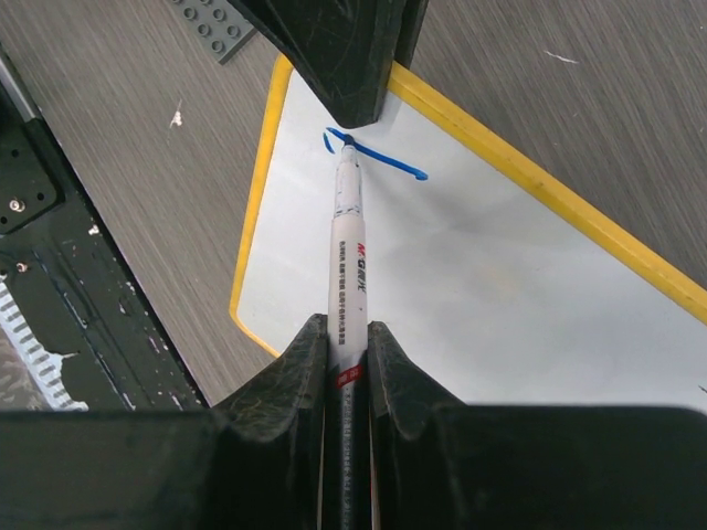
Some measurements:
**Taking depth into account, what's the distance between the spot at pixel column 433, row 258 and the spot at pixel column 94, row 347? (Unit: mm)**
About 351 millimetres, straight-line.

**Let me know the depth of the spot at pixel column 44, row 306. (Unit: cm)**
Somewhere near 41.1 centimetres.

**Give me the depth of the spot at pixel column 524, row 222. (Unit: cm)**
The camera is 14.3 centimetres from the spot at pixel column 524, row 222.

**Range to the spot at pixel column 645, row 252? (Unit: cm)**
The spot at pixel column 645, row 252 sits about 13.2 centimetres away.

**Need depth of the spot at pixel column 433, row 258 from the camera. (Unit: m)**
The depth is 0.180 metres.

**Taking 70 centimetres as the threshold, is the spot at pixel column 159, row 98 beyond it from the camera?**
nope

